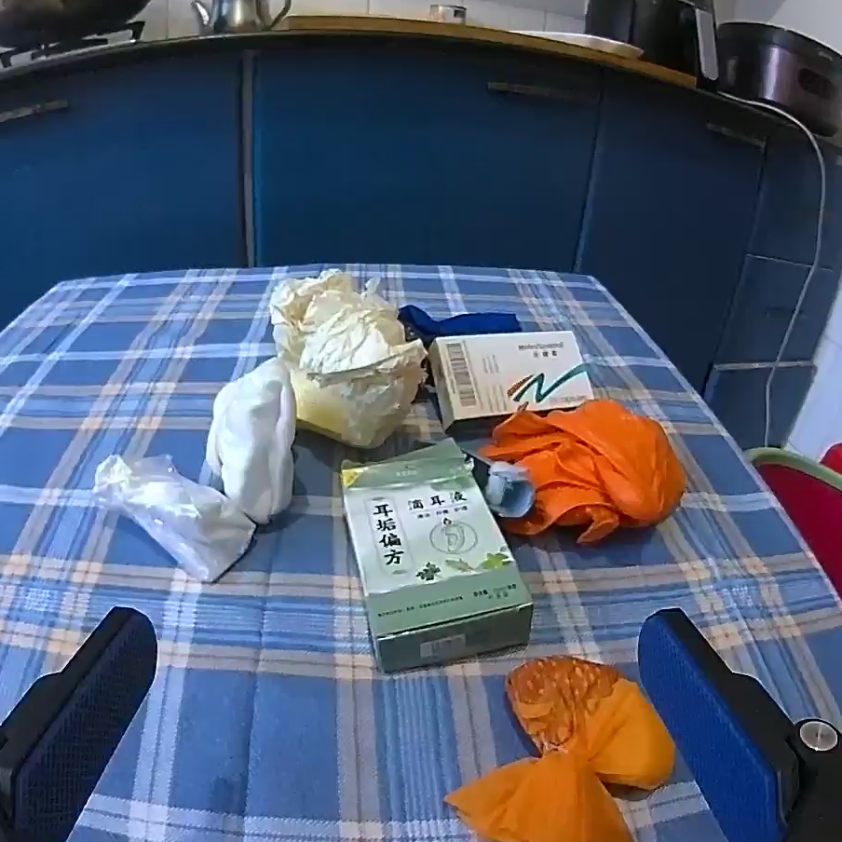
[request] Teleop here, how wide is the box at (443, 589) so I can set the jaws?
[reply] 56 mm
